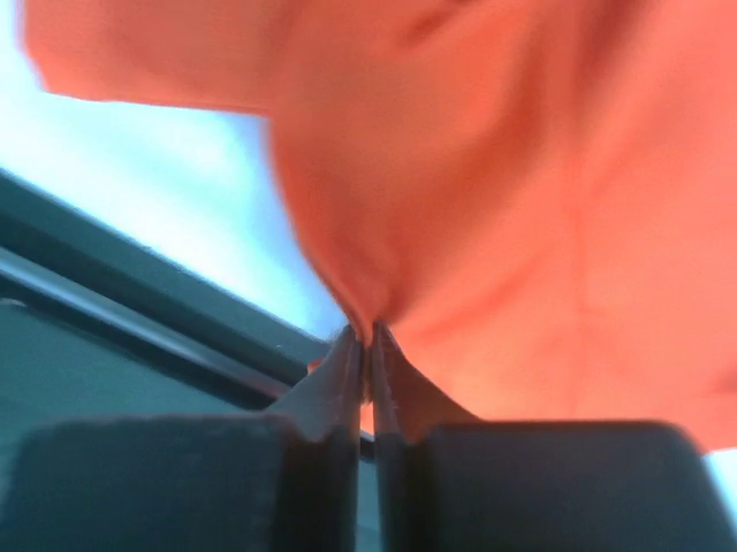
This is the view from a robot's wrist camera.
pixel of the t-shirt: (518, 174)
